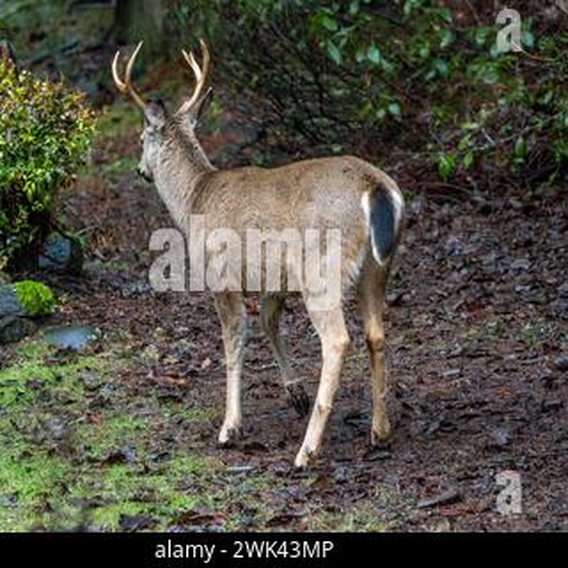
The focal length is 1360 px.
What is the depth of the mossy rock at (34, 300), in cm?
1068.8
